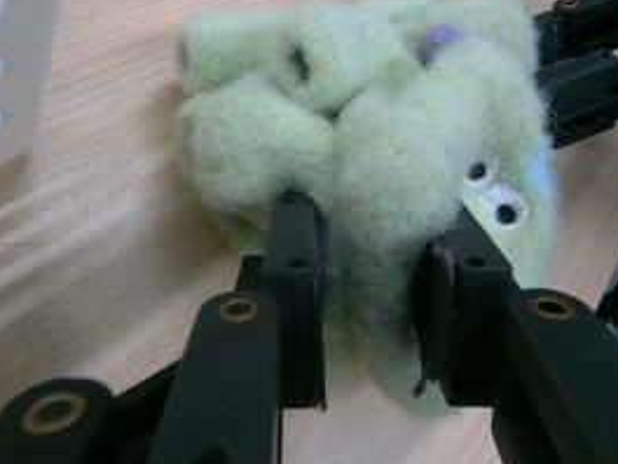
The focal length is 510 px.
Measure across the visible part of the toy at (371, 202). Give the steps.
Real size ≈ 7.5 cm
Endpoints: (347, 2), (396, 397)
Apparent size = sqrt((396 - 347)^2 + (397 - 2)^2) = 398 px
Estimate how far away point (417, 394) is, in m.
0.091
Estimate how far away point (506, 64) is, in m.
0.094
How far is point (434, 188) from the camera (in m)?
0.082
